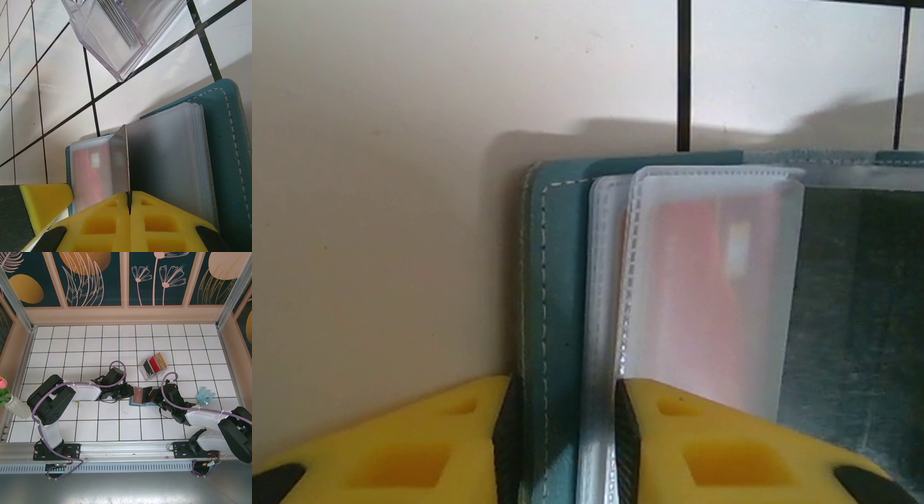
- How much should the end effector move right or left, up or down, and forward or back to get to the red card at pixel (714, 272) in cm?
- 2.7cm to the right / 1.2cm up / 2.0cm forward.
